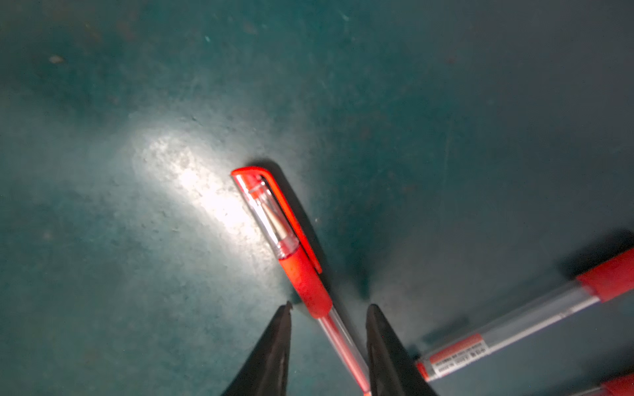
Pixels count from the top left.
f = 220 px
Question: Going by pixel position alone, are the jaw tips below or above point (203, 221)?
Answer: below

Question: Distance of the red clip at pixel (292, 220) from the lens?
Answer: approx. 91 millimetres

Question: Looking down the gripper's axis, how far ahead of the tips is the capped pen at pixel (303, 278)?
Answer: approx. 5 millimetres

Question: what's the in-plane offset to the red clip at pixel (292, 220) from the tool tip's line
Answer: left 13 millimetres, up 38 millimetres

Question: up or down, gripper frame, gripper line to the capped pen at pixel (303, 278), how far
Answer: up 18 millimetres

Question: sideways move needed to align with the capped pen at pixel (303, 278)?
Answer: left 9 millimetres

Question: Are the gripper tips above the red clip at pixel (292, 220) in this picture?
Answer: no

